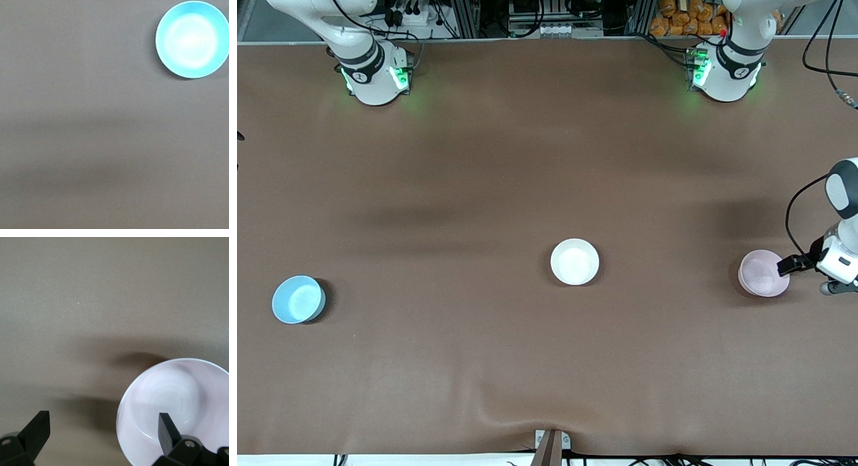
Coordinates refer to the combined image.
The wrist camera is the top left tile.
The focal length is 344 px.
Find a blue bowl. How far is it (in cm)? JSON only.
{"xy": [194, 39], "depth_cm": 57.7}
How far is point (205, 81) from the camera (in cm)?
59.1
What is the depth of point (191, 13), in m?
0.568
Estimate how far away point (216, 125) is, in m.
0.602
